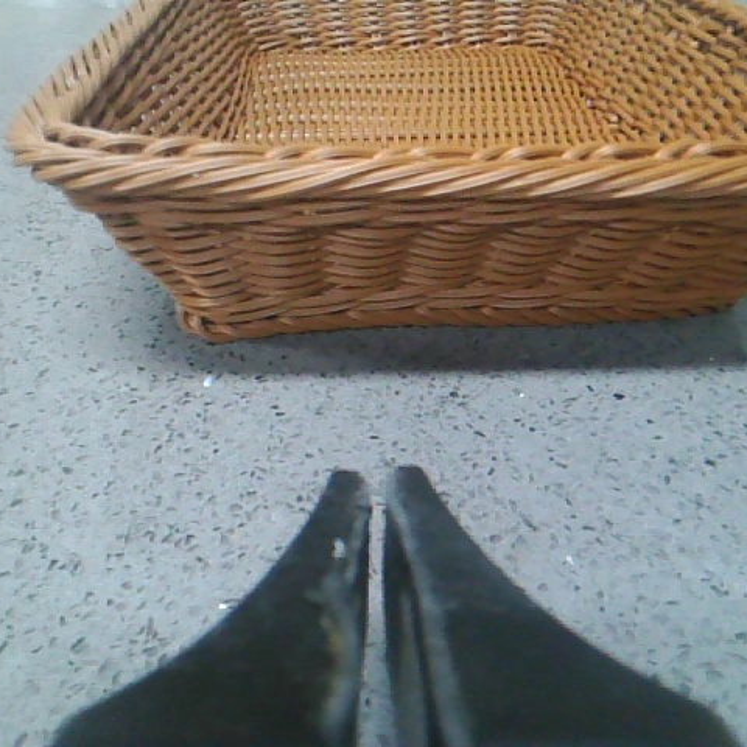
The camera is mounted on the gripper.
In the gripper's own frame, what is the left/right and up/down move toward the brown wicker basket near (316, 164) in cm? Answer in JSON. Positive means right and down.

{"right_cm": -1.1, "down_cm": -4.9}

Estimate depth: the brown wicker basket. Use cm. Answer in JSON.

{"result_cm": 17.0}

